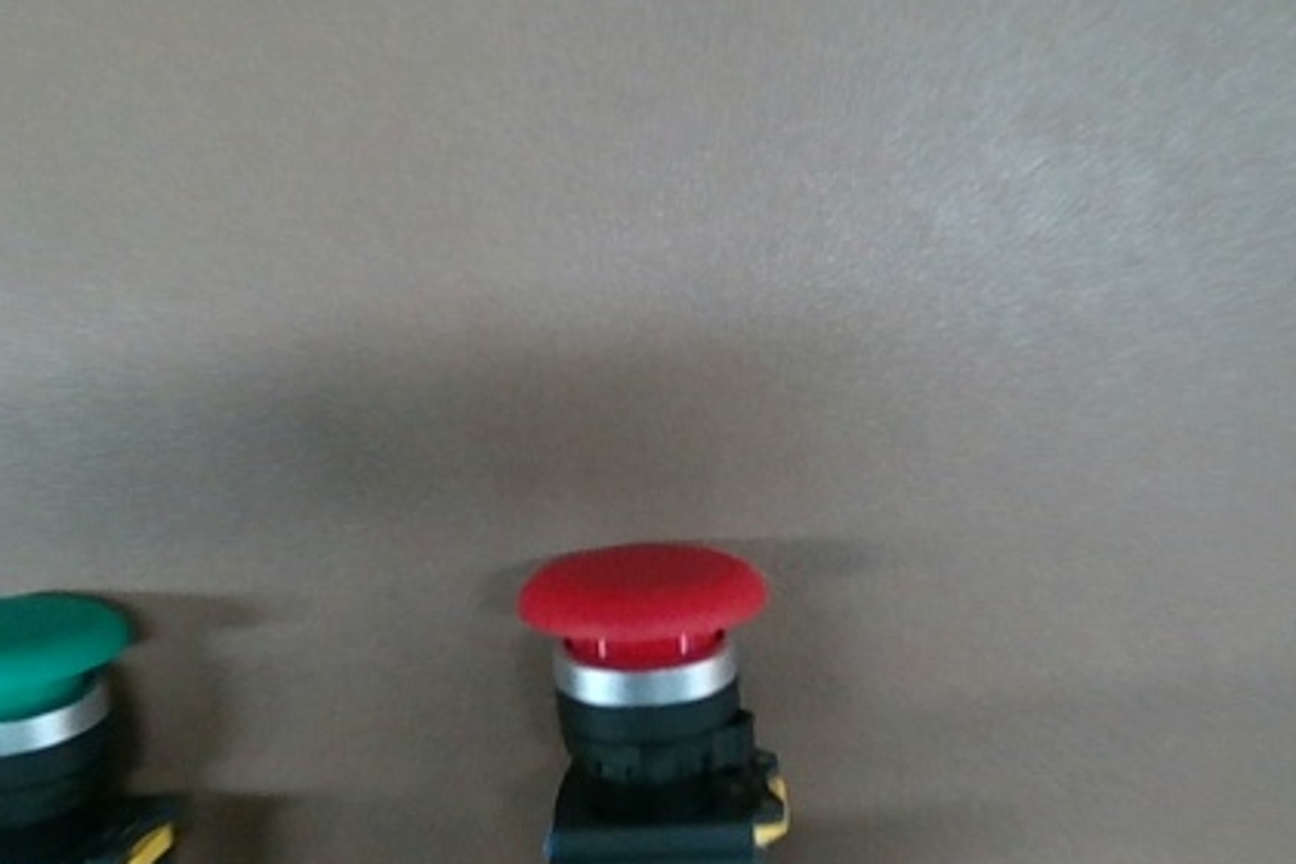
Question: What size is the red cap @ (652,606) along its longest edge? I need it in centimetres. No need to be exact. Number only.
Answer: 4

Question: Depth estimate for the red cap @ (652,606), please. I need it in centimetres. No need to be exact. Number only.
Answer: 18

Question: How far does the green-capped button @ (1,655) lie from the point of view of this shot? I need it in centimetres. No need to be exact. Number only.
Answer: 19

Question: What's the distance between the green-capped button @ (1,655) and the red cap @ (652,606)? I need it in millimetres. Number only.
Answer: 105

